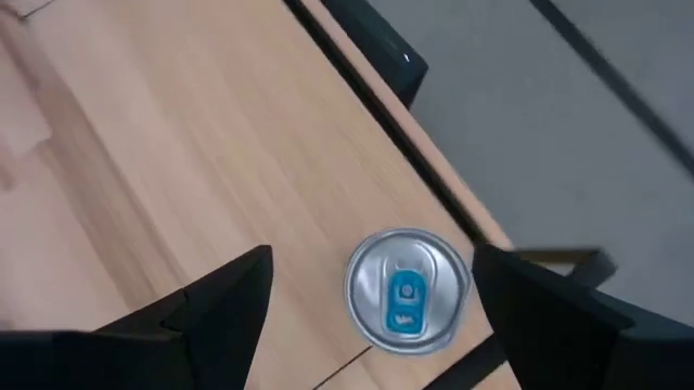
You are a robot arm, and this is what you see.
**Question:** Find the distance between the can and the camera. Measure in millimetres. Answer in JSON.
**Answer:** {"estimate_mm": 148}

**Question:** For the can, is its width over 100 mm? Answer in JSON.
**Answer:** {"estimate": false}

